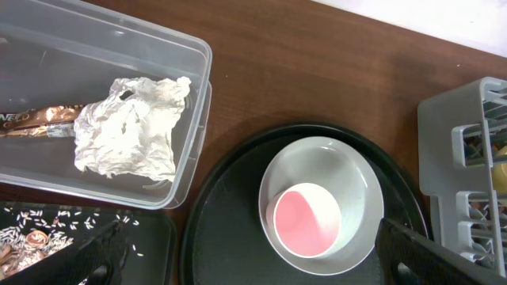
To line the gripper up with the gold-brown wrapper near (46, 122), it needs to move 24 centimetres to the left.
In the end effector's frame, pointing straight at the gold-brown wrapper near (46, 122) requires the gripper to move down.
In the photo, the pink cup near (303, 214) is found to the right of the gripper.
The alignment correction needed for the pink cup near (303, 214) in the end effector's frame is 6 centimetres to the right and 13 centimetres down.
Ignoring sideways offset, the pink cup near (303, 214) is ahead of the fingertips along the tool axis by 15 centimetres.
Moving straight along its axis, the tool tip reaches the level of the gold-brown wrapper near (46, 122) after 20 centimetres.
